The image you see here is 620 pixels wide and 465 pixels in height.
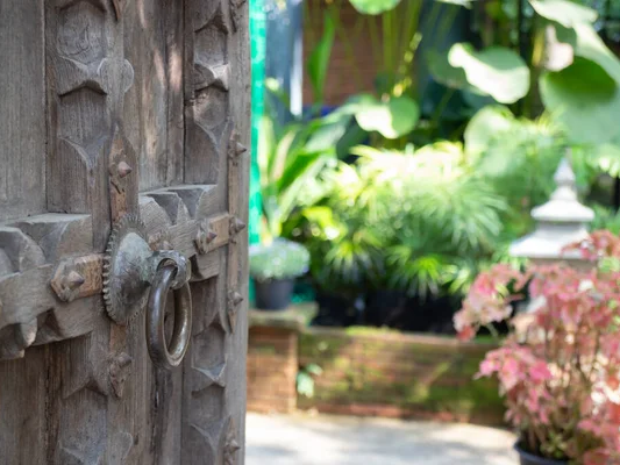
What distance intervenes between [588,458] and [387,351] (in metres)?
1.55

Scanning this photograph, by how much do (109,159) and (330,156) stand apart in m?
4.32

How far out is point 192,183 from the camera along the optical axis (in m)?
1.72

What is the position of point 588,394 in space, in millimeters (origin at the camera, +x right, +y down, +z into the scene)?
(1057, 617, 3588)

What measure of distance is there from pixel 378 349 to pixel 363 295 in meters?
0.66

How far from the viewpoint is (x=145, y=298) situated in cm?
139

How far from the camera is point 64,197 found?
1.23 metres

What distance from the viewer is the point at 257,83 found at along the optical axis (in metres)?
5.27

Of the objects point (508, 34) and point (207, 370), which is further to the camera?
point (508, 34)

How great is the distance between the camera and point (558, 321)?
3620 mm

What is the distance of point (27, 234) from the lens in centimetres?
115

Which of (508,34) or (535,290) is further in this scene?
(508,34)

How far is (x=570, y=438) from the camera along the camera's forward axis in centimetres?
366

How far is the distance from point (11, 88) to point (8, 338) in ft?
1.04

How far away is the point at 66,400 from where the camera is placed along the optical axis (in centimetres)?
128

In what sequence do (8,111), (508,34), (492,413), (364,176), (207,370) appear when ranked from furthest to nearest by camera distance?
(508,34) > (364,176) > (492,413) > (207,370) > (8,111)

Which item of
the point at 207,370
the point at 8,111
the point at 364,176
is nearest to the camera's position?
the point at 8,111

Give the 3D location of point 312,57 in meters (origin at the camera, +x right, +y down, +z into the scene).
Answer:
(0.02, -1.14, 6.11)

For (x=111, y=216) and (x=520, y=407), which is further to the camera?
(x=520, y=407)

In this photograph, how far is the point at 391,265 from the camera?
5612mm

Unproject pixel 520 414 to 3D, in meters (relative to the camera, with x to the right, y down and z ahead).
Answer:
(0.83, 0.71, 3.70)

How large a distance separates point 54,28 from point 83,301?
0.36 m

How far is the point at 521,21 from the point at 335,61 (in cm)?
182
